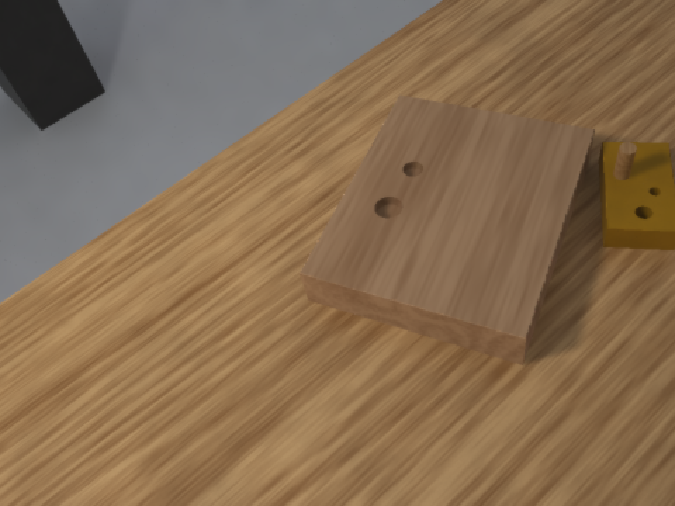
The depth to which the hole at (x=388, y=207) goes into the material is 0.8 centimetres.
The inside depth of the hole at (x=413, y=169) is 0.6 centimetres.
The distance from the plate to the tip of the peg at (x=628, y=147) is 2.4 centimetres.
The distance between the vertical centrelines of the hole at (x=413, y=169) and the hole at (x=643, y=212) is 14.7 centimetres.
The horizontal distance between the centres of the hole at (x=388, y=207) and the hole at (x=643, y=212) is 15.8 centimetres.
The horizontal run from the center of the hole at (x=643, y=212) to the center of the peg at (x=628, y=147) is 3.4 centimetres.
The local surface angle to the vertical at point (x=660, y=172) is 90°.
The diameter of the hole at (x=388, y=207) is 1.8 centimetres.
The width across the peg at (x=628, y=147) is 1.0 centimetres.
